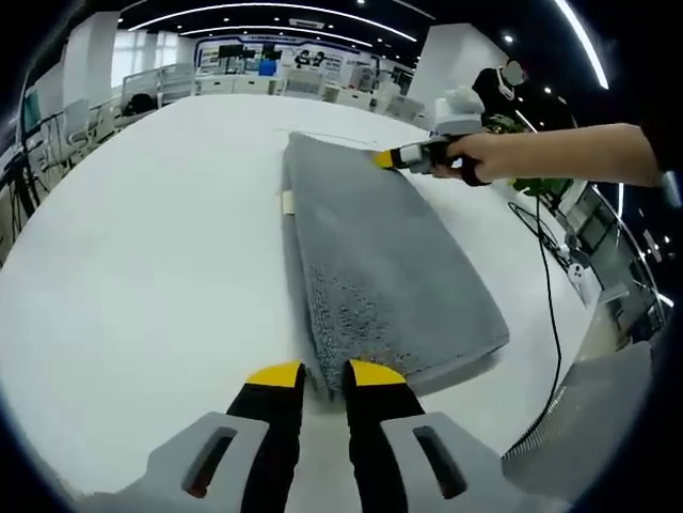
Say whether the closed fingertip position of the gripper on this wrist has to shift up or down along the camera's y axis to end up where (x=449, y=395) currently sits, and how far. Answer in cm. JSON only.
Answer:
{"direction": "down", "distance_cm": 4.9}

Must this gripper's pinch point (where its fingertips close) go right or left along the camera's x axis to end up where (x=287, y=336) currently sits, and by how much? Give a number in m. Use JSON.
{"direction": "left", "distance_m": 0.028}

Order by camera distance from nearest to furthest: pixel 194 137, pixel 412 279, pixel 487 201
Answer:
pixel 412 279 → pixel 194 137 → pixel 487 201

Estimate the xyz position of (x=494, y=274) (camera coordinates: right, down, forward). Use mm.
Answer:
(215, 18, 250)

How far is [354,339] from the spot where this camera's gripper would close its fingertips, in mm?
15

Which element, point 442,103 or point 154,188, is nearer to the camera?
point 154,188

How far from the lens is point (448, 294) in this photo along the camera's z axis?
6.44 inches

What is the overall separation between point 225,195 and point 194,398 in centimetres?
19.8

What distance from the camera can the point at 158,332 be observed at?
0.109m

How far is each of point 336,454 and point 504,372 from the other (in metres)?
0.170

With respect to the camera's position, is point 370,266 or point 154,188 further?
point 154,188

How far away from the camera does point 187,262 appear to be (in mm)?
150

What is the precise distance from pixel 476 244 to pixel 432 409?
0.253m

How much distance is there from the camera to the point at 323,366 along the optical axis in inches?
4.41

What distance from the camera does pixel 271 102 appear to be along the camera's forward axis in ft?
2.106

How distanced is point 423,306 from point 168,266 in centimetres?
19.6

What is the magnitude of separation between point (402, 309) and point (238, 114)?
0.590 meters

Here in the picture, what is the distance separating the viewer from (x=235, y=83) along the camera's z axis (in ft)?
5.770

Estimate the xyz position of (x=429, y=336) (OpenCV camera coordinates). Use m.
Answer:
(0.062, 0.050, 0.135)

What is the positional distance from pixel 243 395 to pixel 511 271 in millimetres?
368

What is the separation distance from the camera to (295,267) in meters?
0.175

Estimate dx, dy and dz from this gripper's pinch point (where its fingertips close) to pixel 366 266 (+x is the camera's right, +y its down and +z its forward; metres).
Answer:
(0.025, -0.046, 0.040)

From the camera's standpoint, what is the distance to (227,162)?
10.47 inches

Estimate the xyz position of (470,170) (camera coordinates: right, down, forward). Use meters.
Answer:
(0.179, -0.119, 0.245)

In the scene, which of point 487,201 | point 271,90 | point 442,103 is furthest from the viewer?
point 271,90

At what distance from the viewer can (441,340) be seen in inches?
5.27

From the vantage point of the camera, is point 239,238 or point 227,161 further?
point 227,161
